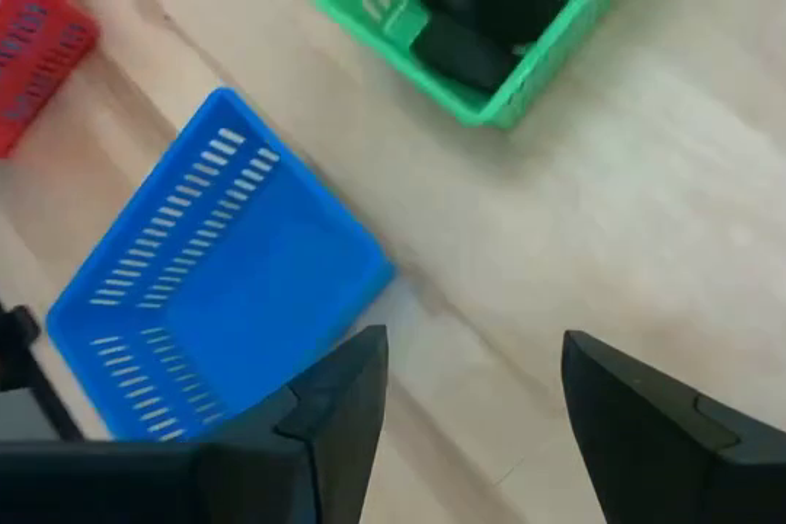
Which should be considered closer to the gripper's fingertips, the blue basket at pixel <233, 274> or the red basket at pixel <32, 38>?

blue basket

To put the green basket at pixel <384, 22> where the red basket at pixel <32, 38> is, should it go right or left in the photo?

left

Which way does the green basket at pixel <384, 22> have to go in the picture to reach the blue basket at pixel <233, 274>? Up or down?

down

